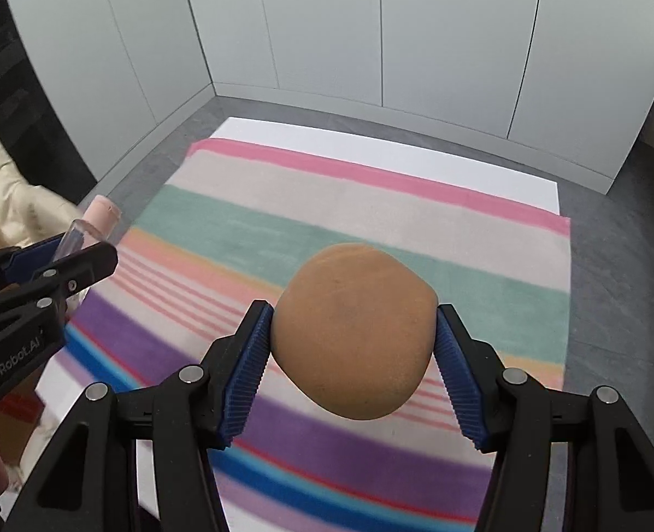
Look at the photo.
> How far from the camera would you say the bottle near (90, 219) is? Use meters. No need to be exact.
0.15 m or so.
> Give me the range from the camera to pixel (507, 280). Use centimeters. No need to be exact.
Somewhere near 32 cm.
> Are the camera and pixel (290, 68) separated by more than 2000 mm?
No
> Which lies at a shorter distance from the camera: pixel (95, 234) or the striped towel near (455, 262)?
pixel (95, 234)
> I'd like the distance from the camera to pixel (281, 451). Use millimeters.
About 261 mm from the camera.
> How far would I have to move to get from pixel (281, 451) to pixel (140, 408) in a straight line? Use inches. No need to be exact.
I'd say 9 in.
